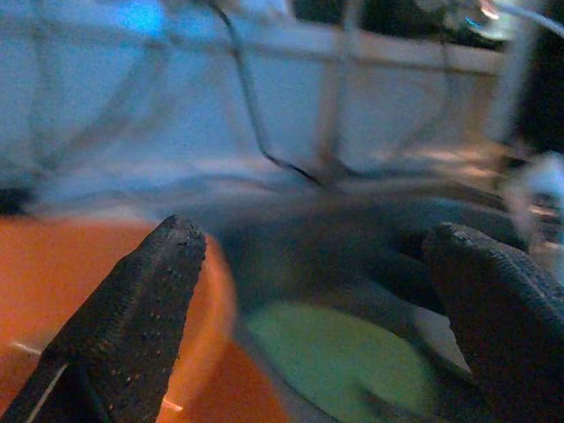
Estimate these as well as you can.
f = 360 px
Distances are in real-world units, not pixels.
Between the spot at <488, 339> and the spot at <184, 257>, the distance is three inches.
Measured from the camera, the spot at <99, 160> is eighteen inches away.
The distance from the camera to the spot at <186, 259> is three inches.
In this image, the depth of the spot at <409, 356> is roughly eighteen inches.
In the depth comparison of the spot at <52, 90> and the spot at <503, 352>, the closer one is the spot at <503, 352>.
